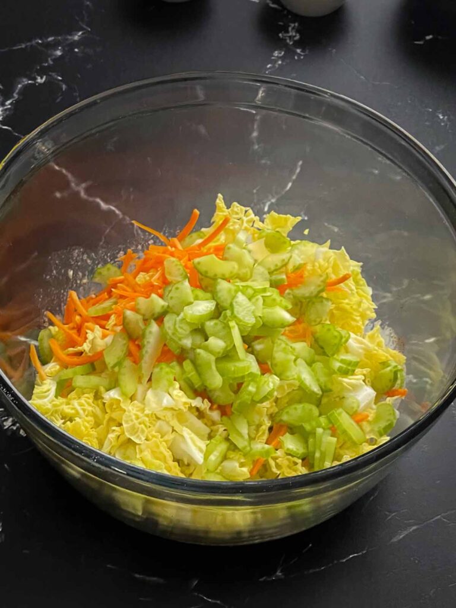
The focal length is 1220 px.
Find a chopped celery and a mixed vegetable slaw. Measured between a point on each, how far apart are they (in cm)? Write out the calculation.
Chopped celery: at (149, 350), depth ≈ 64.0 cm
Mixed vegetable slaw: at (222, 355), depth ≈ 63.5 cm
Offset across the image ≈ 3.8 cm
Depth offset = 64.0 - 63.5 = 0.5 cm
Total distance = √(offset across the image² + depth offset²) = √(3.8² + 0.5²) = 3.8 cm
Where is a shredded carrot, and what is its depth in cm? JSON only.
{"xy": [70, 358], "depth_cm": 65.8}
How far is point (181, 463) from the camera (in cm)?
63.0
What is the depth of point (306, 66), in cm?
86.8
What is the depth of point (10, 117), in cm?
82.1
